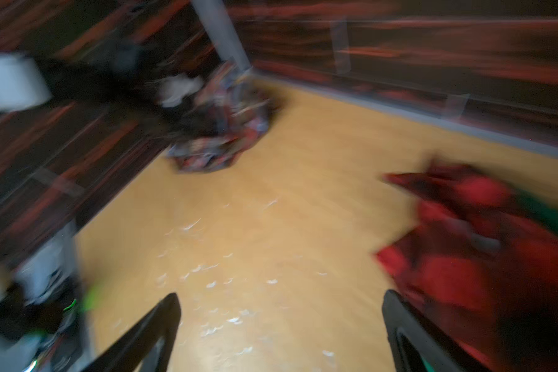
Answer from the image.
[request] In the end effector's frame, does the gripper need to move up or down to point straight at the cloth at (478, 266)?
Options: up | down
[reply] down
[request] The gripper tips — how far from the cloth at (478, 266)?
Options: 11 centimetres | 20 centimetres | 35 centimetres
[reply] 20 centimetres
